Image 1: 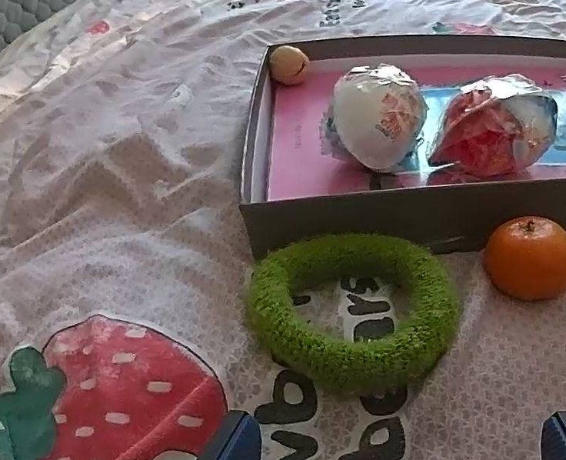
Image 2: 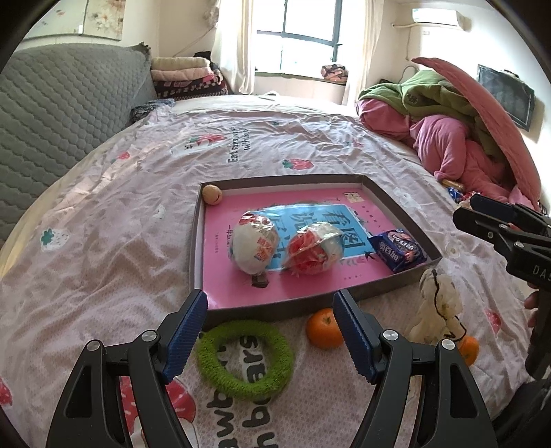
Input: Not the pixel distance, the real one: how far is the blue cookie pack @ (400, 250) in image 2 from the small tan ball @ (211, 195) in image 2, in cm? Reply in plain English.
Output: 27.0 centimeters or so.
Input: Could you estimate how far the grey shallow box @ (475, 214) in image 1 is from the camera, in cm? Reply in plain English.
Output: Close to 19.1 centimeters.
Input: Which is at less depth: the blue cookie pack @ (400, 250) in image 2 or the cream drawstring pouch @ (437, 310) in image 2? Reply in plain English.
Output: It's the cream drawstring pouch.
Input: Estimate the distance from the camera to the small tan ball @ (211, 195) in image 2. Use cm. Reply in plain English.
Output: Roughly 30.6 centimeters.
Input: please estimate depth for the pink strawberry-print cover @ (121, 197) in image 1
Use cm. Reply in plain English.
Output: Somewhere near 27.5 centimeters.
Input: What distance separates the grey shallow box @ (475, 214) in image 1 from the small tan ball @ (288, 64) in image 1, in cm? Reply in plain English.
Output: Estimated: 21.3 centimeters.
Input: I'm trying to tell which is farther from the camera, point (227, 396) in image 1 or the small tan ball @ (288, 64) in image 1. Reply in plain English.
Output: The small tan ball @ (288, 64) in image 1 is further.
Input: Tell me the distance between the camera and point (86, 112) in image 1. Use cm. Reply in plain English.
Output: The camera is 36.0 centimeters from point (86, 112) in image 1.
